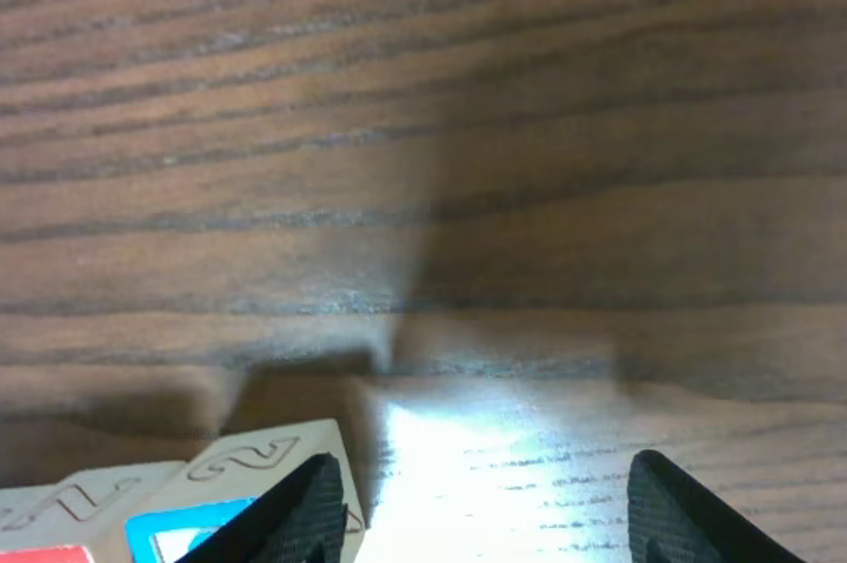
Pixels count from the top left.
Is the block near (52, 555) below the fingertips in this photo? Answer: Yes
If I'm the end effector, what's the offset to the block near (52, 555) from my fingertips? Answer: Left by 7.6 cm, down by 1.0 cm and back by 0.5 cm
